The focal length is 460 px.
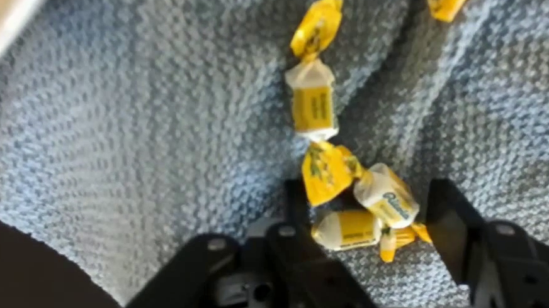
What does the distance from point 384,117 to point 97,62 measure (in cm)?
8.9

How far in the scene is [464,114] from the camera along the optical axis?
160 millimetres

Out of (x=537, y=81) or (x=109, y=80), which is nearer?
(x=109, y=80)

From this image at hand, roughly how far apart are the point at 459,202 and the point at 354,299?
70 millimetres

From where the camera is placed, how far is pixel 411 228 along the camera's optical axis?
0.571 feet

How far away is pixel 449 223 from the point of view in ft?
0.477

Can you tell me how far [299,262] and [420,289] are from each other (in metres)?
0.103

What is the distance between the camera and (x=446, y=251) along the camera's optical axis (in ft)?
0.491

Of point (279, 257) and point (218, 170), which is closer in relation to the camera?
point (279, 257)

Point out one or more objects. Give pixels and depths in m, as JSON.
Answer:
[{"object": "white bowl", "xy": [10, 29], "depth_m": 0.078}, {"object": "blue towel", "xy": [166, 104], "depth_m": 0.131}]

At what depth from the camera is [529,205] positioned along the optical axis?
0.576 feet

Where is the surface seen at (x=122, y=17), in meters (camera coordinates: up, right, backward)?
(0.036, -0.040, -0.123)

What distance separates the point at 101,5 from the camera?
0.124 m

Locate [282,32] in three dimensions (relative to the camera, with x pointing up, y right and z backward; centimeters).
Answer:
(3.6, 0.3, -13.7)

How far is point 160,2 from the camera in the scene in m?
0.126

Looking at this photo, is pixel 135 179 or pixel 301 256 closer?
pixel 301 256

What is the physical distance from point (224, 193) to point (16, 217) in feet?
0.284

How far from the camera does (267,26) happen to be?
0.446 ft
